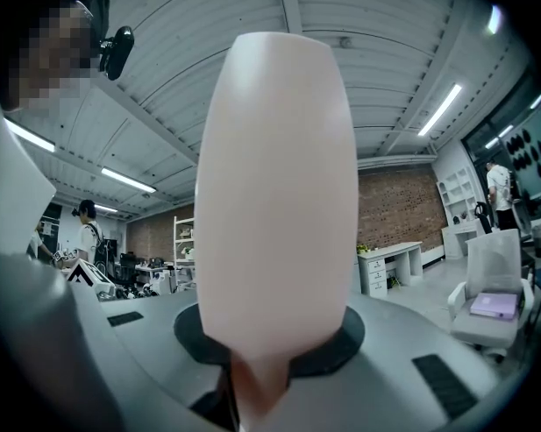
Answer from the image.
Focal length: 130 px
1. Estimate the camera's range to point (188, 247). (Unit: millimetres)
Point (188, 247) sits about 2562 mm away.
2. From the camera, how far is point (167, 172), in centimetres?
I'd say 244.3 cm.
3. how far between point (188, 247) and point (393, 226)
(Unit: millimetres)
Around 4496 mm, point to point.
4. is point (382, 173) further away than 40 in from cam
yes
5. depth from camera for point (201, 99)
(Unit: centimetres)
Close to 122.2 cm.
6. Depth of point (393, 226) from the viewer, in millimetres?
Roughly 2277 mm from the viewpoint.
